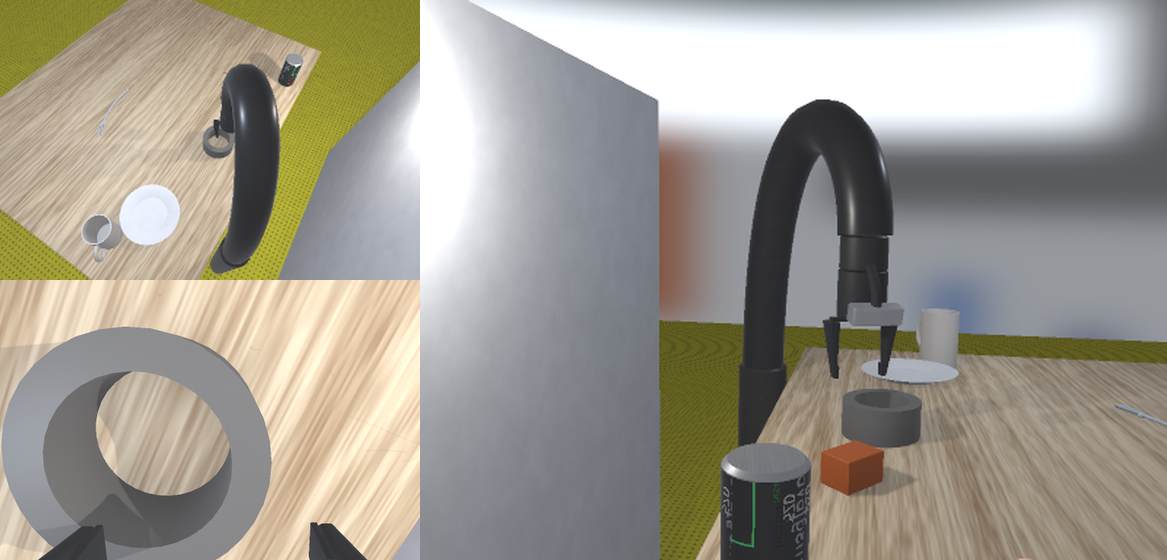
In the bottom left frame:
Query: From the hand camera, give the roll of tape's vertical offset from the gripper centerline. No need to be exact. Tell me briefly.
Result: Just 3 mm up.
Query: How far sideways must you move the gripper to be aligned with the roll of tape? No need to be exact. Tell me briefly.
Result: From here, 67 mm to the left.
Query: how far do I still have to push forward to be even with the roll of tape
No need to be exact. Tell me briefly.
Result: Approximately 52 mm.
